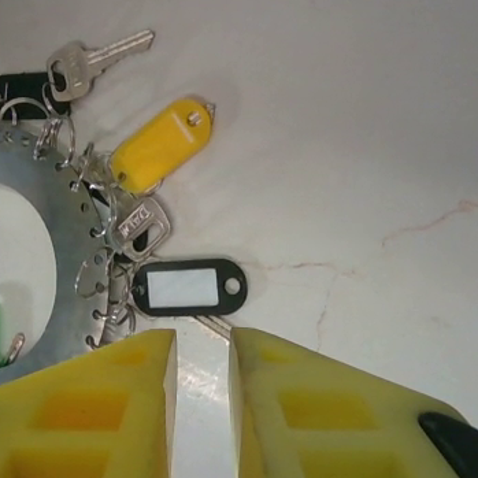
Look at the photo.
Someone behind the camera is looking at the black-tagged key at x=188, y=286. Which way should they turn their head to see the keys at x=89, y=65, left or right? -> left
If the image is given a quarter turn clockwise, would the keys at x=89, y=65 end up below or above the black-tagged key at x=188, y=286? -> above
